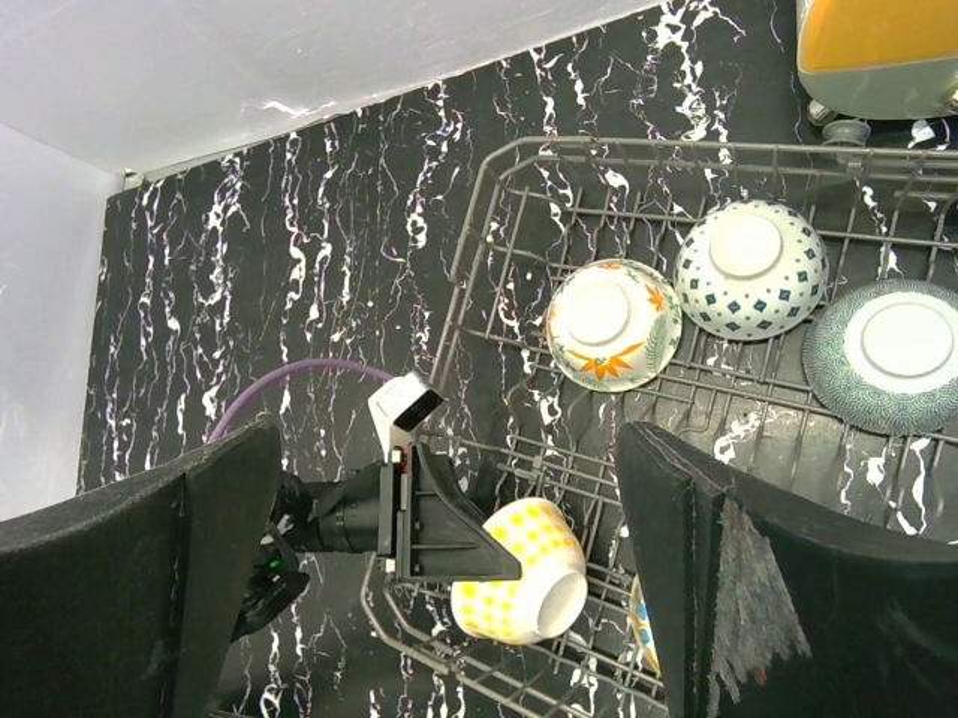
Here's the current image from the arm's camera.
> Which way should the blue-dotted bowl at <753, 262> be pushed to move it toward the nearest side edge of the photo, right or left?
right
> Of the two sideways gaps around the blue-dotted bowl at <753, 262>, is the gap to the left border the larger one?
yes
